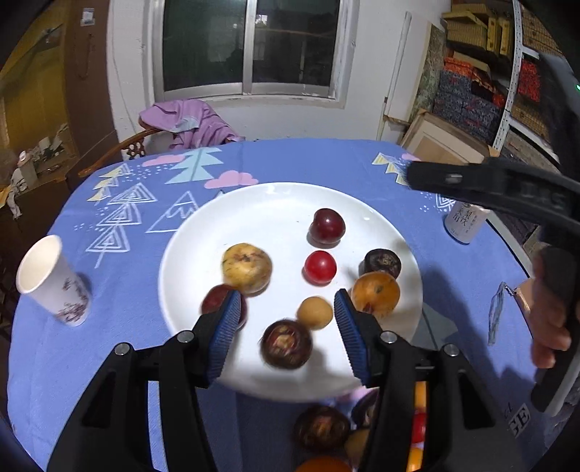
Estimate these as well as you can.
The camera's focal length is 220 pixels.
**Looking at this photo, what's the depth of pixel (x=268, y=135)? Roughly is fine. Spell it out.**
one hundred twenty-one centimetres

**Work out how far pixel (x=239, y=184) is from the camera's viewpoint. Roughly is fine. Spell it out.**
thirty-four centimetres

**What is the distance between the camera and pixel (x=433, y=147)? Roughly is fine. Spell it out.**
one hundred six centimetres

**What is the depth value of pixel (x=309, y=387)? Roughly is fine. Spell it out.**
thirteen centimetres

